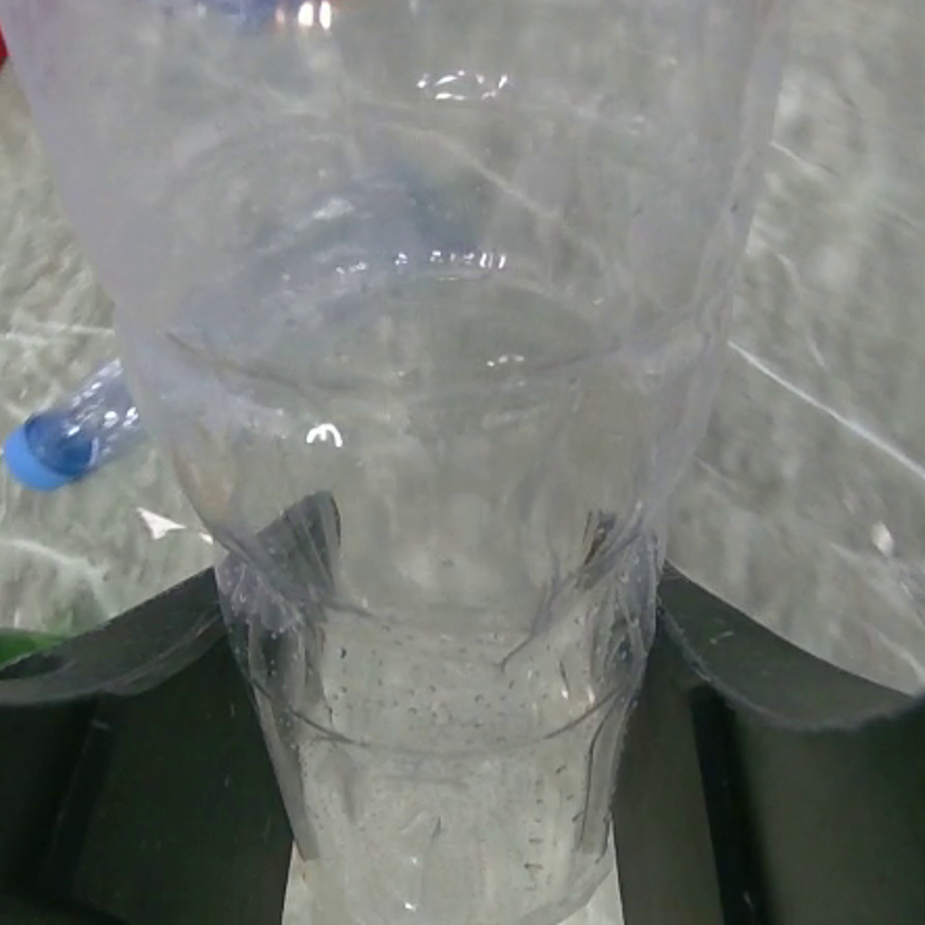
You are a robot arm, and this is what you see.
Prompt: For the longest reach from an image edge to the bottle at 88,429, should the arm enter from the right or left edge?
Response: right

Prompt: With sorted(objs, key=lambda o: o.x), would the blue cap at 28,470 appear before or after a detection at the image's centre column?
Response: before

